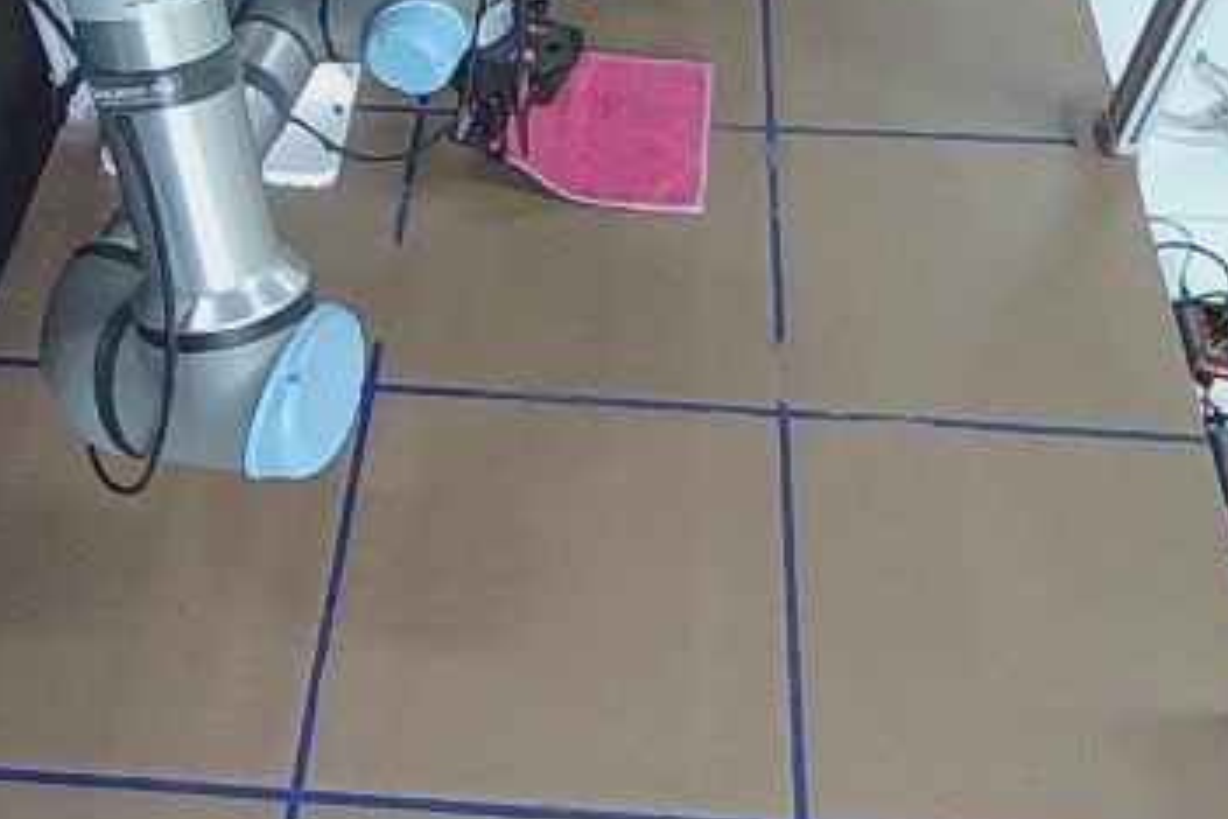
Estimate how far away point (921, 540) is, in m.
1.158
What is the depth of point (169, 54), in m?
0.722
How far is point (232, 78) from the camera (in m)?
0.741
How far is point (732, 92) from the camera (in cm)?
150.1
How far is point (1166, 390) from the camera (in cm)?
125.6
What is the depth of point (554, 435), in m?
1.224
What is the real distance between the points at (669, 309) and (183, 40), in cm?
68.8
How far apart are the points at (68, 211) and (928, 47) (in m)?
1.013
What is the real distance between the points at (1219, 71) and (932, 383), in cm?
77.4
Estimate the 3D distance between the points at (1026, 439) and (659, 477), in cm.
35.2
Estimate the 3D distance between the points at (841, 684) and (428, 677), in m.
0.344
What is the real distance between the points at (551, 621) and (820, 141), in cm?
67.0
